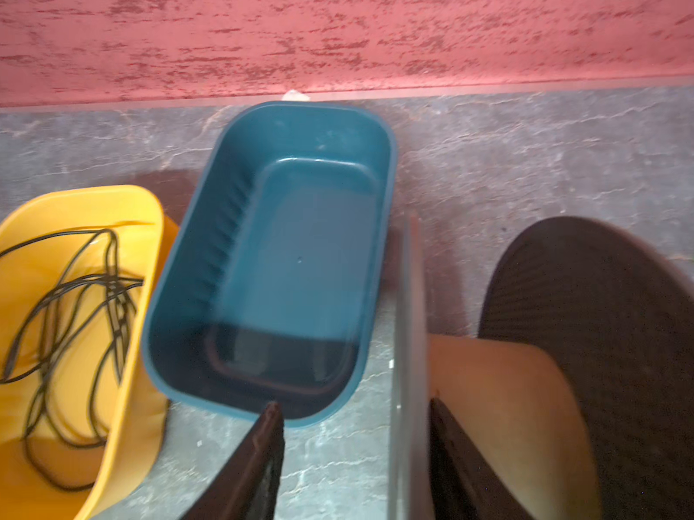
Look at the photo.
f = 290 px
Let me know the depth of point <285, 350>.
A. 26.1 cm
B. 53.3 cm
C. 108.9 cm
A.
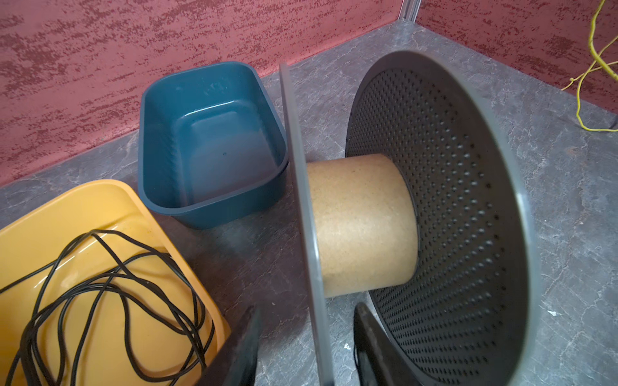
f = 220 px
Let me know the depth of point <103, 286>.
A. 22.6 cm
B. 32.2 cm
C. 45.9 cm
A.
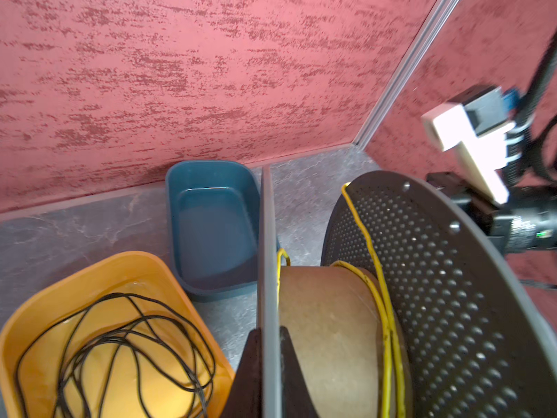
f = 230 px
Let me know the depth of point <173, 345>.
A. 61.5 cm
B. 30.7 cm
B.
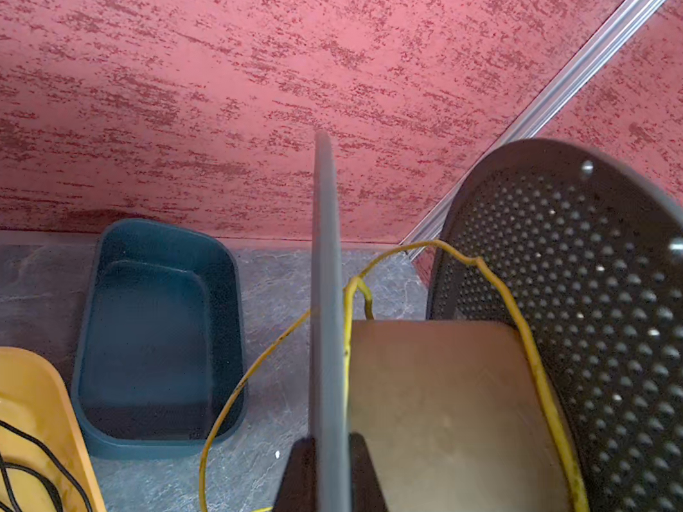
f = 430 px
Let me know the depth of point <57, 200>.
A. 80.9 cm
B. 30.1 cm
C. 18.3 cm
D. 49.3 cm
D.
